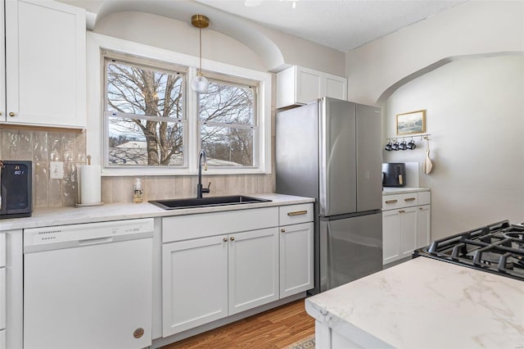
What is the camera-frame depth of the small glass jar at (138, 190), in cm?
229.3
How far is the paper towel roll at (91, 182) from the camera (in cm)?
204.5
